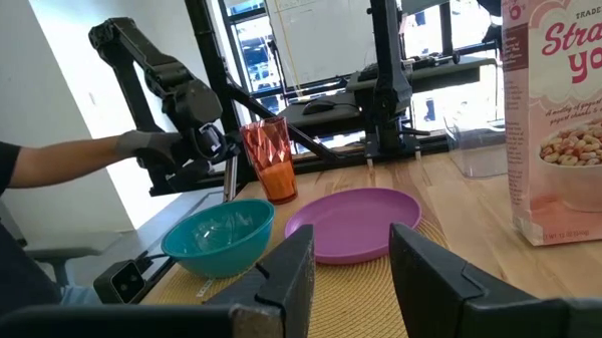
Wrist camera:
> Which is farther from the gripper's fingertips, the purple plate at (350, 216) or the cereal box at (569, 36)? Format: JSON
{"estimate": "purple plate"}
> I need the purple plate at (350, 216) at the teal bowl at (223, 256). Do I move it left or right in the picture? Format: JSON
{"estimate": "left"}
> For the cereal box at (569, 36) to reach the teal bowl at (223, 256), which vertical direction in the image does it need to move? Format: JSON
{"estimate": "down"}
